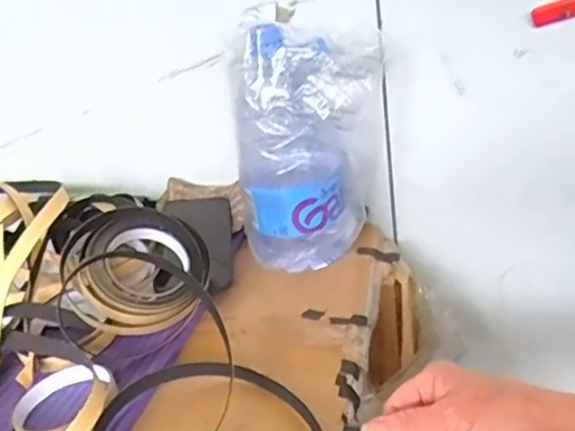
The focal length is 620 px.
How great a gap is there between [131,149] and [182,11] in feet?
0.65

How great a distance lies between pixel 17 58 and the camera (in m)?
0.77

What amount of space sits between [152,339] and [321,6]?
1.261ft

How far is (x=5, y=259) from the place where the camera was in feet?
2.01

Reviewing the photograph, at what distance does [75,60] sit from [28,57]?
0.06 meters

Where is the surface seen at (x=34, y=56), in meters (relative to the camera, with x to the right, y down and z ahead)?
(-0.315, -0.198, 0.768)

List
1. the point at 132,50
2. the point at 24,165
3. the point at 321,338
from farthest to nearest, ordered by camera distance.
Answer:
1. the point at 24,165
2. the point at 132,50
3. the point at 321,338

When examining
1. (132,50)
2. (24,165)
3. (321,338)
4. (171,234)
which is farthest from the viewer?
(24,165)

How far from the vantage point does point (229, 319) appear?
0.58 meters

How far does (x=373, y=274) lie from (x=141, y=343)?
24.9 cm

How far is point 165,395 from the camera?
49.1 cm

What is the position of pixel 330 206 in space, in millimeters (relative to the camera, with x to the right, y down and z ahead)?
(44, -9, 629)

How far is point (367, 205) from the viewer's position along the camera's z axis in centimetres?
73.0

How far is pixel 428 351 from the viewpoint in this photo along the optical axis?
691 millimetres

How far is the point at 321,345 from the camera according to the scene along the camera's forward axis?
54.4cm

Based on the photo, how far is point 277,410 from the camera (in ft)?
1.55

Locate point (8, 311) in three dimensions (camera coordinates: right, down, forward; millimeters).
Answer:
(-257, 89, 567)

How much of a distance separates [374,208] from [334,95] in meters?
0.15

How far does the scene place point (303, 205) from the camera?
0.60m

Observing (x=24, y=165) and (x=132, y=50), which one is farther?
(x=24, y=165)

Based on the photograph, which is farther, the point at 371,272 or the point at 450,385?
the point at 371,272

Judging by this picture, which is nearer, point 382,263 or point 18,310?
point 18,310

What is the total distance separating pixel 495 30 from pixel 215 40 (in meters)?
0.30
